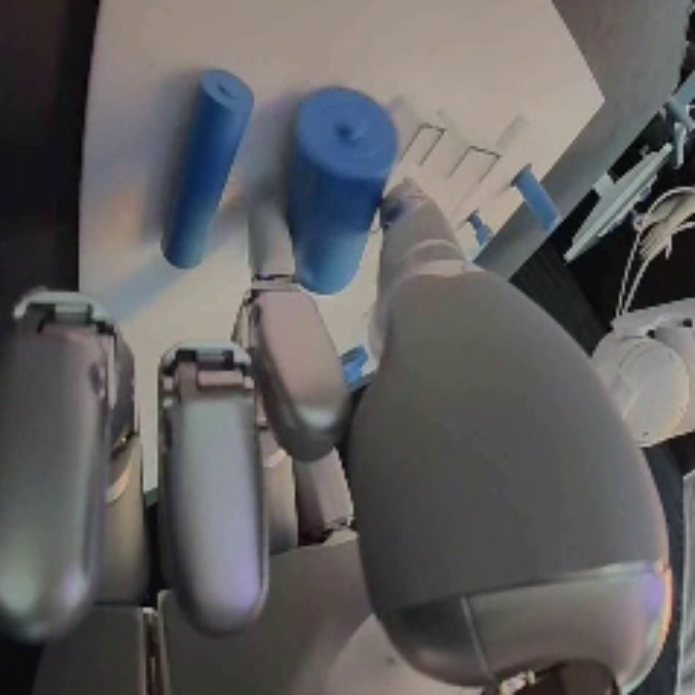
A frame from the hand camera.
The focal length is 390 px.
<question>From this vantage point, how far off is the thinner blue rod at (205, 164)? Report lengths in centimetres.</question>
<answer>9.0 centimetres.</answer>
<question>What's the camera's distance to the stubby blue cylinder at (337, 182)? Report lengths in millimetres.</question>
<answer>109 millimetres.</answer>
